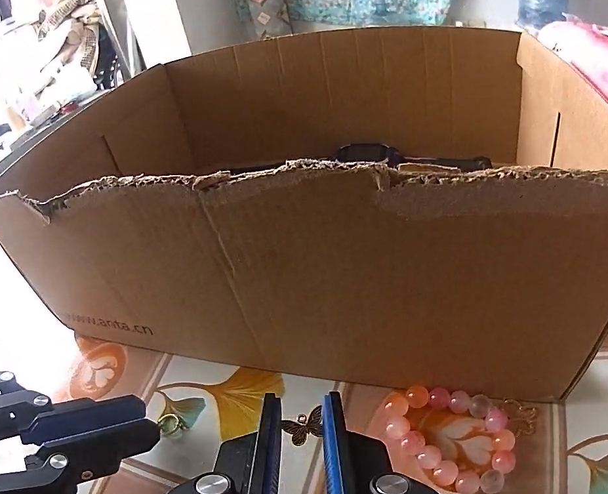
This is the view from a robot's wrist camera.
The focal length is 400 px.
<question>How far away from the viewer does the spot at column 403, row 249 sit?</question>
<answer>11.0 centimetres.</answer>
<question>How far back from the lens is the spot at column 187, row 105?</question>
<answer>33.9 centimetres.</answer>
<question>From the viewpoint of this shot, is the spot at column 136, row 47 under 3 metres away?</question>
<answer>Yes.</answer>
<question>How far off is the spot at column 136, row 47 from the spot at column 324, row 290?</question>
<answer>198.1 centimetres.</answer>
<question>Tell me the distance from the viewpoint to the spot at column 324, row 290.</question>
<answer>13.0 centimetres.</answer>
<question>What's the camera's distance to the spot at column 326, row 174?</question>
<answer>10.0 centimetres.</answer>
